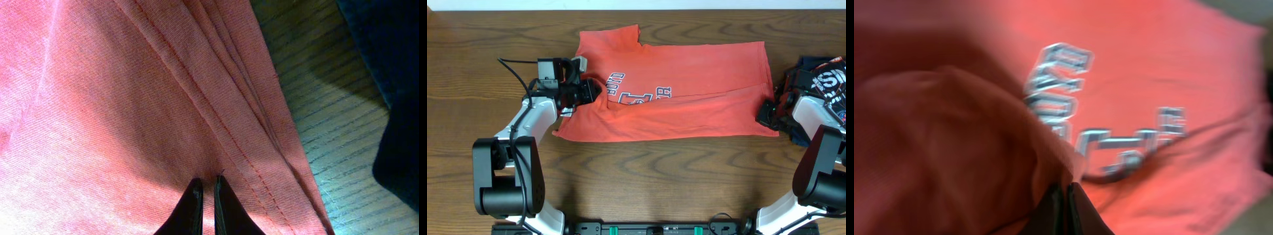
- Of the spot at pixel x=60, y=191 and the spot at pixel x=249, y=47, which one is farther from the camera? Tell me briefly.
- The spot at pixel x=60, y=191.
- Estimate, in the real 3D scene, the distance from the spot at pixel x=276, y=223 to the stitched hem at x=249, y=131. Round it. Tell me briefly.
- Around 2 inches.
- how far away is the spot at pixel x=387, y=201 from the camera in this shot
Round it. Tell me briefly.
- 4 inches or so.
- How far from the camera would you say the stitched hem at x=249, y=131 is? Round it. Tell me briefly.
- About 3 inches.
- I'm checking: the spot at pixel x=150, y=149 further than 2 inches from the camera? (Y/N)
- Y
